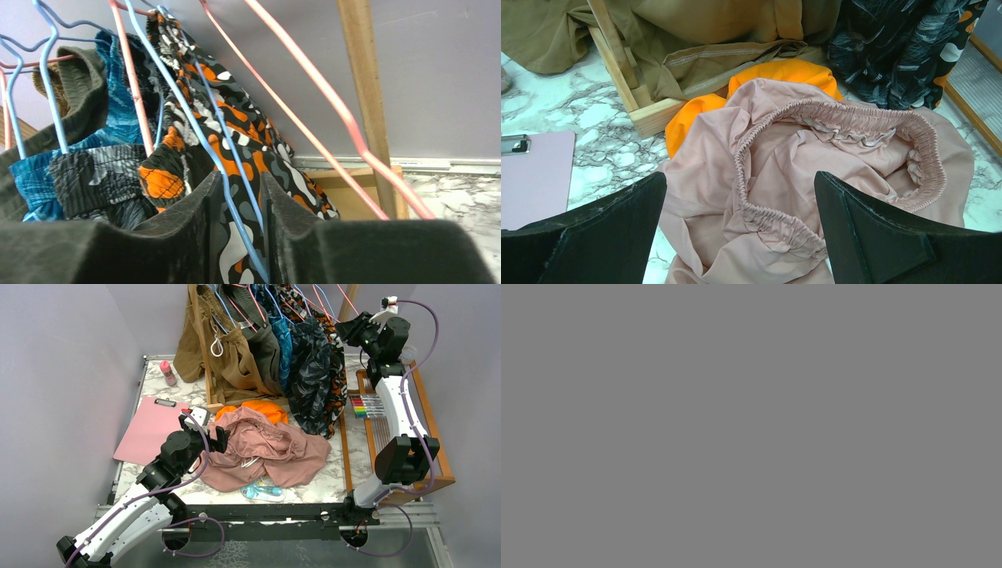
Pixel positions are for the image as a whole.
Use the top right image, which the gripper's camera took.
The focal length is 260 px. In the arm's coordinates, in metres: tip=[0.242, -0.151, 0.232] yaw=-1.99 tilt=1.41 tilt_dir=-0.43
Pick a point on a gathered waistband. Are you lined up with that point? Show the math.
Gathered waistband: pixel (831, 115)
Where the gripper would land, going straight down: (733, 225)
Error right in the picture: about 0.105 m
Error up in the picture: about 0.115 m
Picture right, in the arm's axes = (cos(yaw), sin(yaw)) = (cos(-1.99), sin(-1.99)) = (-0.407, -0.913)
Picture up, in the arm's axes = (-sin(yaw), cos(yaw)) = (0.913, -0.407)
Move = error right * picture right + error up * picture up = 0.105 * (-0.407, -0.913) + 0.115 * (0.913, -0.407) = (0.062, -0.143) m
Target = tip + move = (0.242, -0.151) + (0.062, -0.143) = (0.304, -0.294) m
Length of the move = sqrt(0.062^2 + (-0.143)^2) = 0.156 m
Lined up (within 0.02 m)? 0.156 >= 0.02, so no
